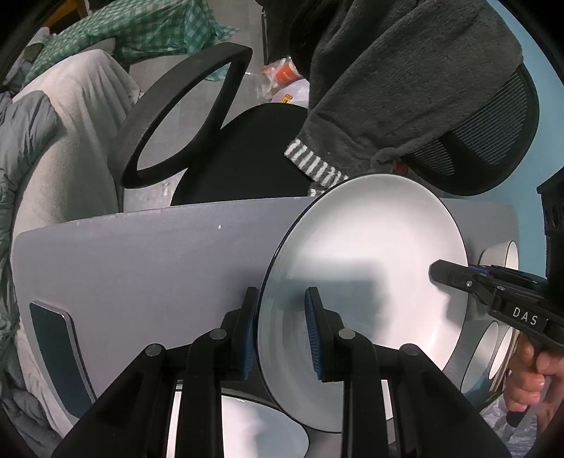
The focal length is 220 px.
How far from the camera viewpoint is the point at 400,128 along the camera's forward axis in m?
0.29

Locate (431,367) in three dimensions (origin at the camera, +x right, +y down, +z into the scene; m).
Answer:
(0.057, 0.049, 0.057)

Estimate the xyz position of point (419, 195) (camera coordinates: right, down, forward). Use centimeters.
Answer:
(9.1, -2.8, 12.1)

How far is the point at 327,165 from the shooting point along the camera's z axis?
0.36 m

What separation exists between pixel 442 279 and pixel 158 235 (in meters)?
0.21

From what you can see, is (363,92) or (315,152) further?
(315,152)

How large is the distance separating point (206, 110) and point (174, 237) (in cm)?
86.4

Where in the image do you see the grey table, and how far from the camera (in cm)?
(141, 267), 13.2 cm

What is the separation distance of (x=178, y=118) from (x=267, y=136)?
645 millimetres

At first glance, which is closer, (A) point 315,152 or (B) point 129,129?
(B) point 129,129

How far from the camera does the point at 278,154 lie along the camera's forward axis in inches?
14.32

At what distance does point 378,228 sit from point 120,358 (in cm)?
22.3

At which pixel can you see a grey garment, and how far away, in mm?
[405, 88], 223 mm

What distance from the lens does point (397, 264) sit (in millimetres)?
142

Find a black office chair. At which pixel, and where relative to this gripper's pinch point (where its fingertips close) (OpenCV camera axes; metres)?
(246,151), offset (-0.060, -0.185, 0.221)

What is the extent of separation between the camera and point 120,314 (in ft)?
0.41

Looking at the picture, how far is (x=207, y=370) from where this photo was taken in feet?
0.20

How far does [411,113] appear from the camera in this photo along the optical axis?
10.02 inches

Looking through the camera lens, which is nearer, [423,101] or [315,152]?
[423,101]

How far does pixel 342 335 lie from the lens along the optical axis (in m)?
0.08
